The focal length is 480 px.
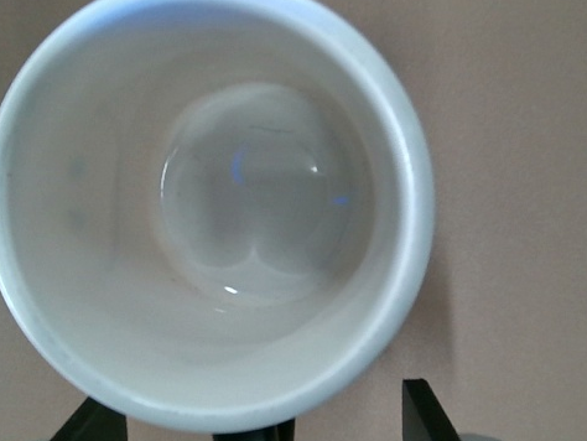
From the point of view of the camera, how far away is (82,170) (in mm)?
131

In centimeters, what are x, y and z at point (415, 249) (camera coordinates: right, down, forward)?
(2.5, 0.6, 9.7)

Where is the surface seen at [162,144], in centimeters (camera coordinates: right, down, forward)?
(-5.0, -2.9, 18.2)

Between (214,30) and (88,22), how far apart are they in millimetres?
31

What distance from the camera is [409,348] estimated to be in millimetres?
183

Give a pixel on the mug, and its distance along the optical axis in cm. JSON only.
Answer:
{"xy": [207, 198], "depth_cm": 18.3}

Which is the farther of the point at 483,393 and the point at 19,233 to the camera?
the point at 483,393

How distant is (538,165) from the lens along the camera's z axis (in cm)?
17.4

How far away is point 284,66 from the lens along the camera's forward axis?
147mm

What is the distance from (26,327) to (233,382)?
0.151ft

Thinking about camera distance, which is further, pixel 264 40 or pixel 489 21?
pixel 489 21

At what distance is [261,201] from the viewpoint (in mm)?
182

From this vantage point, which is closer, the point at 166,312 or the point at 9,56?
the point at 166,312

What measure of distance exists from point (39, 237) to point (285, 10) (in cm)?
7.5

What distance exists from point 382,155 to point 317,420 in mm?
125

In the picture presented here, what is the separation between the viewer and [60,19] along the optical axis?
0.182 m

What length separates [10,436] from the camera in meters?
0.197

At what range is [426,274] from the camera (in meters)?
0.180
